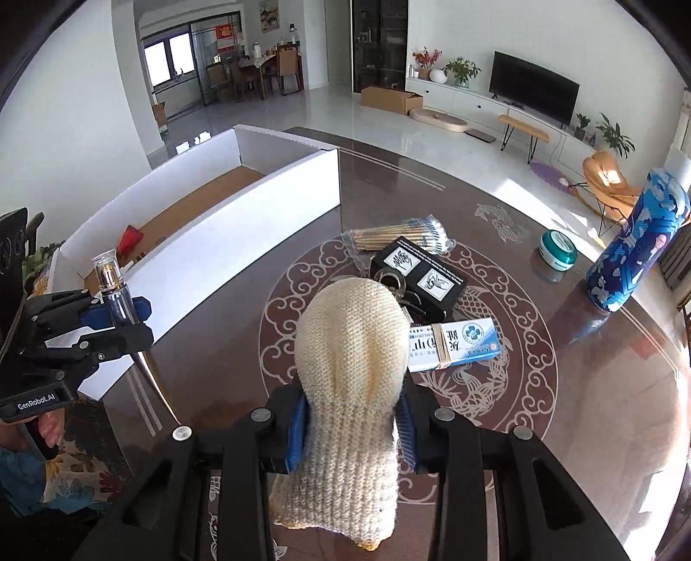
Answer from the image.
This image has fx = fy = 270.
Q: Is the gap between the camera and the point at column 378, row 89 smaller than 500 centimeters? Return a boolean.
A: true
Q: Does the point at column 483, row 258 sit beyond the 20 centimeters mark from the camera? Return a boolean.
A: true
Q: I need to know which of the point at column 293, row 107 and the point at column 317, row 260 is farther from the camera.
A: the point at column 293, row 107
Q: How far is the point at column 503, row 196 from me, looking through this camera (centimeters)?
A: 140 centimeters
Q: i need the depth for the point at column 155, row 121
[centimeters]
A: 206 centimeters
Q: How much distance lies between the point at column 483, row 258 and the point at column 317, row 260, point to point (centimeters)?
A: 24 centimeters
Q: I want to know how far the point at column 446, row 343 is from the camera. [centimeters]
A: 25 centimeters
